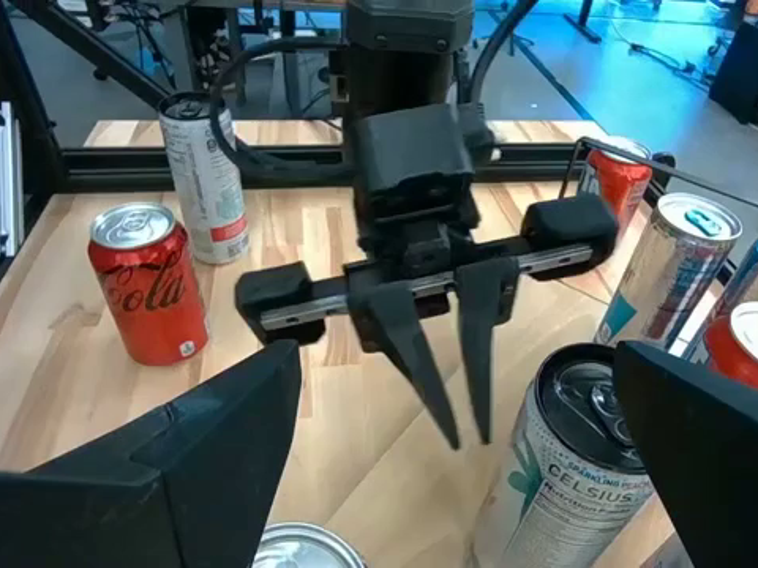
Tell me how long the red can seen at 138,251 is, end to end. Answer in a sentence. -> The longest visible dimension of the red can seen at 138,251 is 5.0 inches.
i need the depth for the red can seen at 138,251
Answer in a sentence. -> The range from the camera to the red can seen at 138,251 is 13.4 inches.
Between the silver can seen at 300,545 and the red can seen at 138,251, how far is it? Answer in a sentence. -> The red can seen at 138,251 and the silver can seen at 300,545 sit about 9.9 inches from each other.
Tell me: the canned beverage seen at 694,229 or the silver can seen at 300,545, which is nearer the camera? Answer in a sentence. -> From the camera's viewpoint, the closer of the canned beverage seen at 694,229 and the silver can seen at 300,545 is the silver can.
